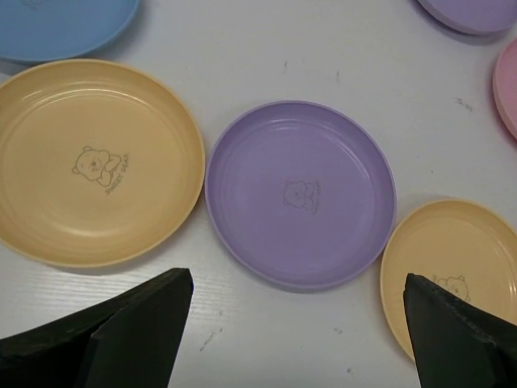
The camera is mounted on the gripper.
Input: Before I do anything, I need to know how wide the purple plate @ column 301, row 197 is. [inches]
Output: 8.0 in
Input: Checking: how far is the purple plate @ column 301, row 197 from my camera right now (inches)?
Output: 16.7 in
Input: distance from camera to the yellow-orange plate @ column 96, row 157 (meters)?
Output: 0.376 m
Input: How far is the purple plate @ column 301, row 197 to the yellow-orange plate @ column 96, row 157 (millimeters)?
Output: 203 mm
